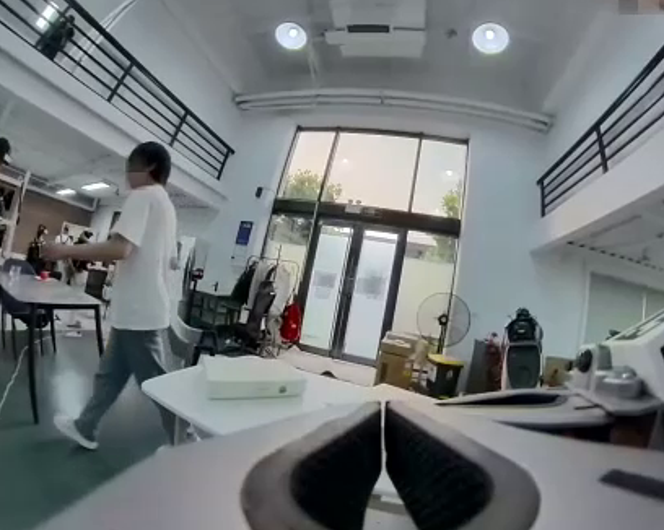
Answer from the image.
**Question:** I need the actual distance from the spot at [427, 121] to the spot at [453, 324], not the on-screen one.
**Answer:** 3.48 meters

**Question:** How far from the spot at [220, 273] is the spot at [305, 210]?
**Answer:** 1.88 meters

**Question:** distance camera the spot at [384, 137]
**Answer:** 4.31 meters

**Question:** How far back from the lens is the spot at [557, 112]?
**Answer:** 2.56 meters

**Question:** What distance is the spot at [515, 252] from the camera at?
**Answer:** 3.03 meters

**Question:** Can you tell how far the spot at [305, 210] is from the camera?
**Answer:** 4.37 meters

**Question:** Estimate the camera's range to the spot at [453, 324].
**Answer:** 3.08 meters

